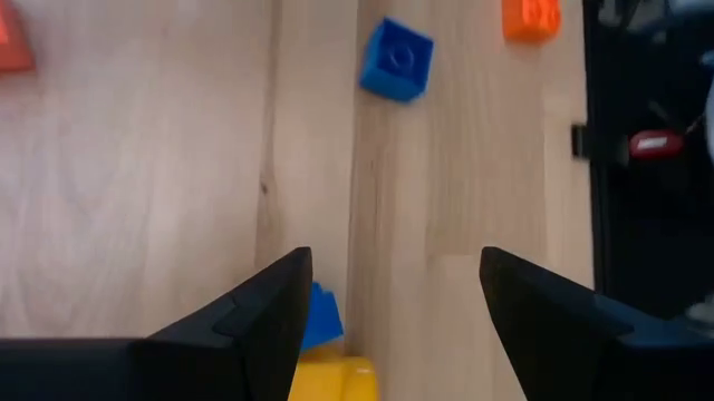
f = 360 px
**Question:** In the robot's view, is the small blue plastic brick seen at 399,49 narrower than 2 centimeters?
**Answer:** No.

**Question:** Must the orange cube seen at 531,16 go left or right to be in the horizontal centre of the picture?
**Answer:** left

**Question:** For the orange cube seen at 531,16, the stationary target, which direction must the small blue plastic brick seen at 399,49 be moved horizontally in the image?
**Answer:** right

